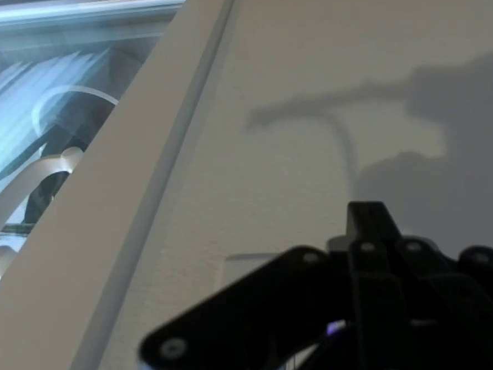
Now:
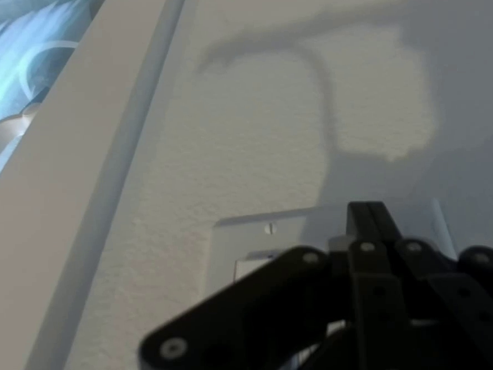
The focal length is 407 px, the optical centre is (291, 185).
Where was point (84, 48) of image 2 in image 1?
[123, 107]
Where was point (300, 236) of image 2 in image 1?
hidden
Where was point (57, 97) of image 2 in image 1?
[100, 146]
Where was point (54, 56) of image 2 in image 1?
[70, 99]
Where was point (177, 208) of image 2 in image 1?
[196, 243]
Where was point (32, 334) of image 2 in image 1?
[80, 330]
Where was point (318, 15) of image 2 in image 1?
[317, 100]
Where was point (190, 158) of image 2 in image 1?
[208, 205]
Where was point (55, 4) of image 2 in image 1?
[78, 53]
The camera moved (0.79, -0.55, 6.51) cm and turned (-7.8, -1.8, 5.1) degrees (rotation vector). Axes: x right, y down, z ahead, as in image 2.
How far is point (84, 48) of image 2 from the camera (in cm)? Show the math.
In image 1: (123, 107)
Lens distortion: small
Without the rotation = (123, 107) rotated by (7.8, 1.8, -5.1) degrees = (124, 64)
Parallax in x = 124 - 84 = 40 px
Pixels from centre = 124 - 291 = -167 px
Depth = (focal length * move right - pixels from centre * move ahead) / parallax = (407 * 0.79 - (-167) * 6.51) / 40 = (321.53 - (-1087.17)) / 40 = 1408.7 / 40 = 35.2 cm
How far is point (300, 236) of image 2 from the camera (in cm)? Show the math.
In image 1: hidden, so can't triangulate
Estimated depth ~ 19.1 cm
